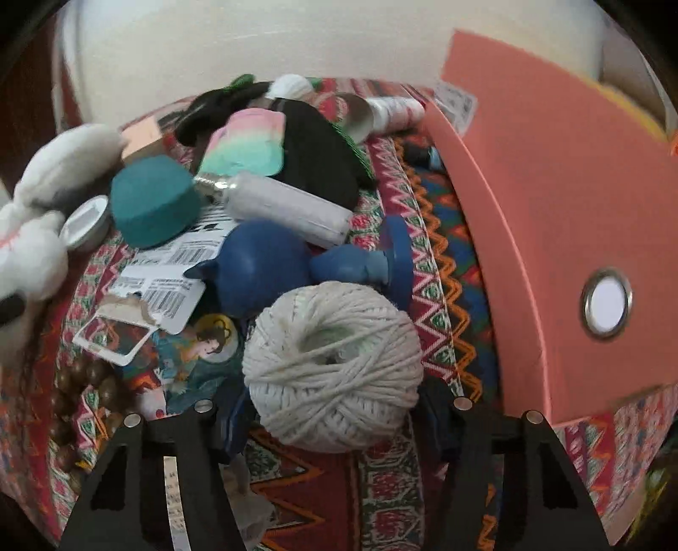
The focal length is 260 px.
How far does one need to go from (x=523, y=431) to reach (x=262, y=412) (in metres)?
0.083

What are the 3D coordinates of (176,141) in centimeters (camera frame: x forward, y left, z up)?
(24.8, 19.8, 18.6)

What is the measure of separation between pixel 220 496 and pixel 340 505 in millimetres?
70

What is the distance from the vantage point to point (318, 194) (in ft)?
0.595

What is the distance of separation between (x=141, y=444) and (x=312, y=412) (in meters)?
0.054

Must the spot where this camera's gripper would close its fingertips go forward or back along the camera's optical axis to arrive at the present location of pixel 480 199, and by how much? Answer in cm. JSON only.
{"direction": "forward", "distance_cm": 3.4}

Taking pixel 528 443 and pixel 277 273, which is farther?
pixel 277 273

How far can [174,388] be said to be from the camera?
108mm

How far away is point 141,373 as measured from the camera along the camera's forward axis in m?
0.113

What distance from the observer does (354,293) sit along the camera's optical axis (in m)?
0.085

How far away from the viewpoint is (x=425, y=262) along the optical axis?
0.164 metres

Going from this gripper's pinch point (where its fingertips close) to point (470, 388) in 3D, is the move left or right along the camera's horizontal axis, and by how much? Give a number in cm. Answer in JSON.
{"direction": "right", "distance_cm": 7.3}

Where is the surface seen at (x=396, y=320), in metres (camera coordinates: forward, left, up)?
(0.082, -0.020, -0.010)

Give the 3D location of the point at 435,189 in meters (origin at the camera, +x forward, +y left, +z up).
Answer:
(0.212, -0.092, 0.090)

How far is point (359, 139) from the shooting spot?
247mm

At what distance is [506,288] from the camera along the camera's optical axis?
0.129 meters

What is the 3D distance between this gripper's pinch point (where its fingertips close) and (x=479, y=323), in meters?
0.089

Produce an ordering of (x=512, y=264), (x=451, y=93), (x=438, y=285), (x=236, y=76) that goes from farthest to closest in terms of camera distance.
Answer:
1. (x=236, y=76)
2. (x=451, y=93)
3. (x=438, y=285)
4. (x=512, y=264)

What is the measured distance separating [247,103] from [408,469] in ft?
1.120

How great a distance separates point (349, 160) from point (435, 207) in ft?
0.262

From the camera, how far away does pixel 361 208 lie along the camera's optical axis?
0.190m

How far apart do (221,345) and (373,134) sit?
0.260 meters

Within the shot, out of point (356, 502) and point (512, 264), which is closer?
point (356, 502)

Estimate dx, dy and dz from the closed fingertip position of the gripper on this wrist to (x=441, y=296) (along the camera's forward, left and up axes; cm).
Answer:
(2.1, -6.5, 3.2)

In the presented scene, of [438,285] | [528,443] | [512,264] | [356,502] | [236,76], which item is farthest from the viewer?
[236,76]

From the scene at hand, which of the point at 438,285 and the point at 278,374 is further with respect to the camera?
the point at 438,285

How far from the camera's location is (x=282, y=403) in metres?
0.071
